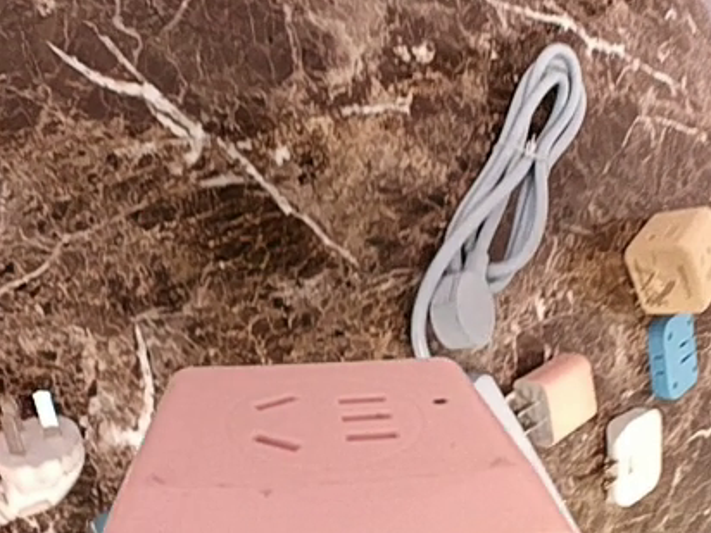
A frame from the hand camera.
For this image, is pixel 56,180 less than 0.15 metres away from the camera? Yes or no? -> No
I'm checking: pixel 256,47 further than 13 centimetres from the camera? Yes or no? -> Yes
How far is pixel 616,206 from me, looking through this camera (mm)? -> 399 millimetres
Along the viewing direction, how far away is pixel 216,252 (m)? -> 0.246 metres
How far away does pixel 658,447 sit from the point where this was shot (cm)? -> 39.0 centimetres
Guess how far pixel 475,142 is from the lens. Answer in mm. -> 327 millimetres
